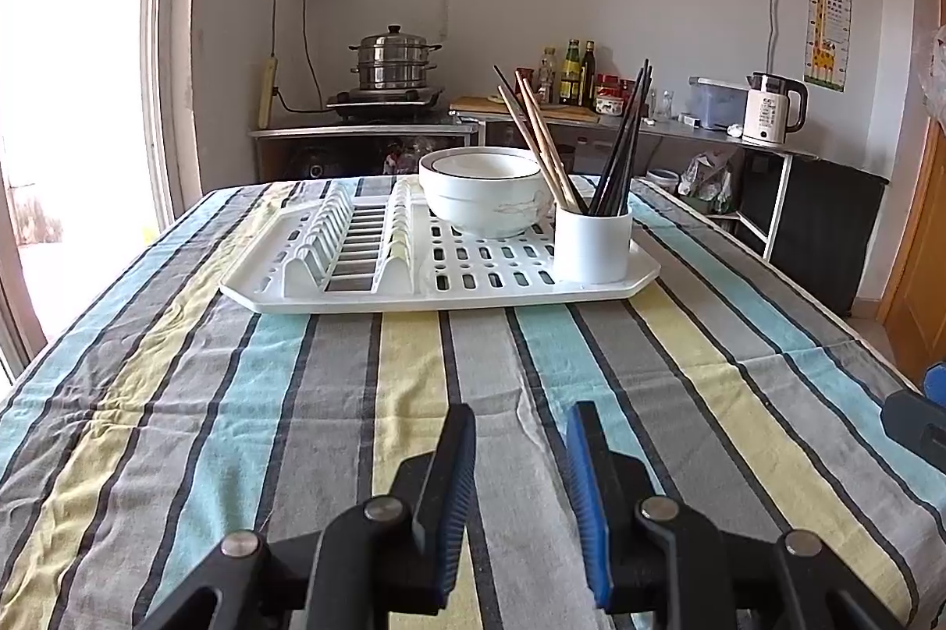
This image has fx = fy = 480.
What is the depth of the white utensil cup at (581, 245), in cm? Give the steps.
Actual size ≈ 6.4 cm
Edges: (555, 243), (629, 251)
Size in the image = √((629 - 555)² + (251 - 243)²) = 74 px
Depth = focal length · actual size / size in the image = 480 · 6.4 / 74 = 41.5 cm
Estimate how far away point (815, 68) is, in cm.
159.5
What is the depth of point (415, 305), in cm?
35.8
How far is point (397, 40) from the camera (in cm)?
134.3
